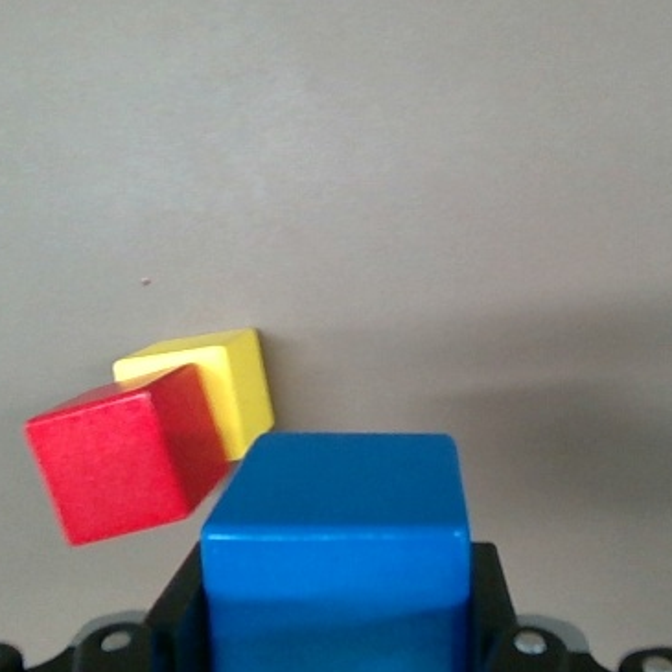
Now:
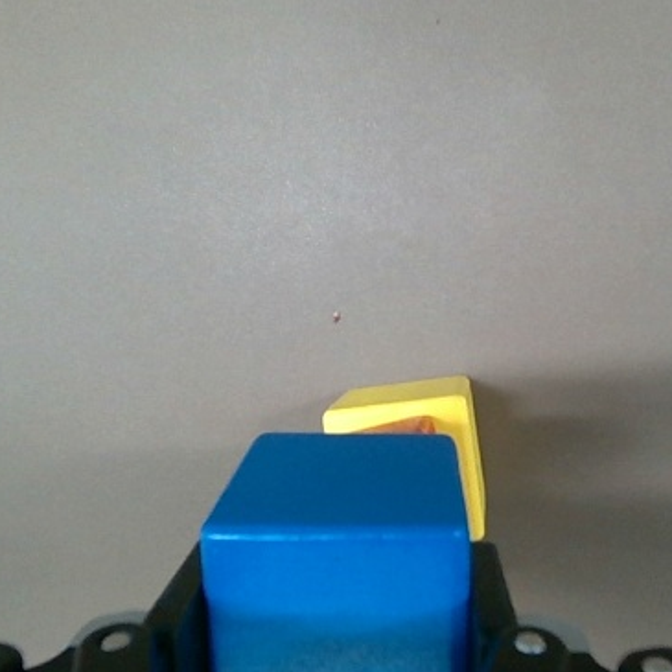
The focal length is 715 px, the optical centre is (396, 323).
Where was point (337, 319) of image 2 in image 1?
[150, 282]
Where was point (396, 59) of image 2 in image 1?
[187, 62]
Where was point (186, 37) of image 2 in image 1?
[9, 41]
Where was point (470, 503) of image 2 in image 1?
[234, 431]
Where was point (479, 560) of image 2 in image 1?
on the gripper
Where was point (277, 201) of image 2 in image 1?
[94, 184]
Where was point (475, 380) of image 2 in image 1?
[264, 331]
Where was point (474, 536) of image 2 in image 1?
[238, 456]
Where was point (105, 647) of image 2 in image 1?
on the gripper
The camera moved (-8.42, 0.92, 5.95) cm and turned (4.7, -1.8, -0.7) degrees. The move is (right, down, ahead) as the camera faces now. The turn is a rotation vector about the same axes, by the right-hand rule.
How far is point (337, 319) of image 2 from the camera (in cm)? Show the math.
Same point in image 1: (150, 282)
Lens distortion: small
Corrected for the turn = (150, 282) rotated by (-4.7, 1.8, 0.7) degrees = (175, 338)
Disparity in x = 175 − 337 = -162 px
Pixels from centre = 175 − 396 = -221 px
Depth = (focal length × move right − pixels from centre × move ahead) ÷ disparity = (715 × (-8.42) − (-221) × 5.95) ÷ (-162) = (-6020.3 − (-1314.95)) ÷ (-162) = -4705.35 ÷ (-162) = 29.0 cm
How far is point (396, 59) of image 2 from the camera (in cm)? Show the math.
Same point in image 1: (187, 62)
Lens distortion: small
Corrected for the turn = (187, 62) rotated by (-4.7, 1.8, 0.7) degrees = (219, 126)
Disparity in x = 219 − 396 = -177 px
Pixels from centre = 219 − 396 = -177 px
Depth = (focal length × move right − pixels from centre × move ahead) ÷ disparity = (715 × (-8.42) − (-177) × 5.95) ÷ (-177) = (-6020.3 − (-1053.15)) ÷ (-177) = -4967.15 ÷ (-177) = 28.1 cm
